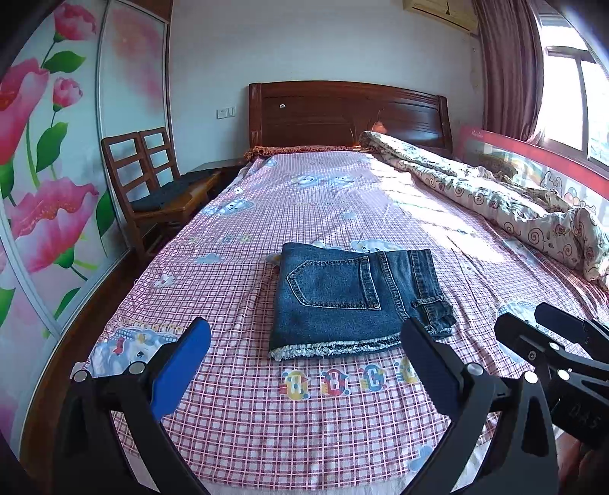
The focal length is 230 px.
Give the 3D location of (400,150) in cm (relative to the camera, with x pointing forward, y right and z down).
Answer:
(123.1, 59.1, -63.8)

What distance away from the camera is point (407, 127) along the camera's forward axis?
5.535 ft

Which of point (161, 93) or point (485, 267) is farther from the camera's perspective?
point (161, 93)

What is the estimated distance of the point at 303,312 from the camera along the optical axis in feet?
1.048

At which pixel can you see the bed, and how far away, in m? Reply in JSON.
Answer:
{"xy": [267, 419], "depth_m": 0.211}

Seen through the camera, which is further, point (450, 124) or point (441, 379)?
point (450, 124)

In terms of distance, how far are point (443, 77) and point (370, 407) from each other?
2.582 metres

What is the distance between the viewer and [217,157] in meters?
1.865

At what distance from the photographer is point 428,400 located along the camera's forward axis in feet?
0.697

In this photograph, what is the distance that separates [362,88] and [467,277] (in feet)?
6.051

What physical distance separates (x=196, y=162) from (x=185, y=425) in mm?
2157

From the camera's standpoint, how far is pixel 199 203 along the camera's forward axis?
110.5 cm

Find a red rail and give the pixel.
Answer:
[533, 152]

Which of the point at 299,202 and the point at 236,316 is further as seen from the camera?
the point at 299,202

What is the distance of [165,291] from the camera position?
392 millimetres

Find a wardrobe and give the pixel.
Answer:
[45, 182]

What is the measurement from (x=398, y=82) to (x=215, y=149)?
1.757m

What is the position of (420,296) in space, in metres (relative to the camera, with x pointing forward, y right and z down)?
(0.341, 0.190, 0.066)

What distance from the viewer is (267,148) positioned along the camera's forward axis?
1.356 m

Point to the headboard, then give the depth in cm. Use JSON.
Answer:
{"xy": [343, 113], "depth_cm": 164.1}

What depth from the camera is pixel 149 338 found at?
291 millimetres
